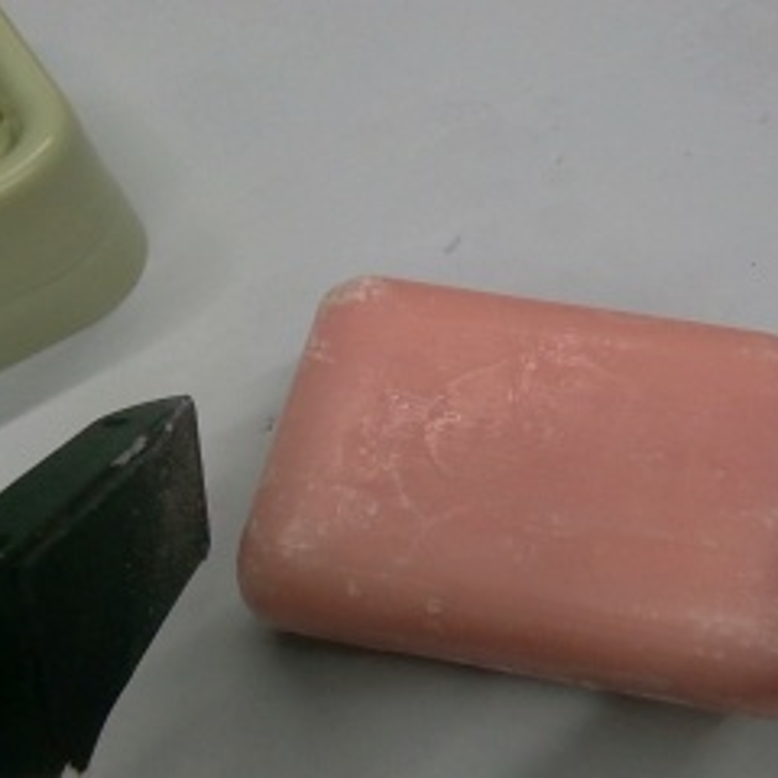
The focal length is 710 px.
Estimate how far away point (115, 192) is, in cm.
13.6
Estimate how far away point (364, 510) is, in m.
0.079
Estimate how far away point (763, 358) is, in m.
0.090
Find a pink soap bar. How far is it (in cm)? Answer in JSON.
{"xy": [546, 507], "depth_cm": 7.9}
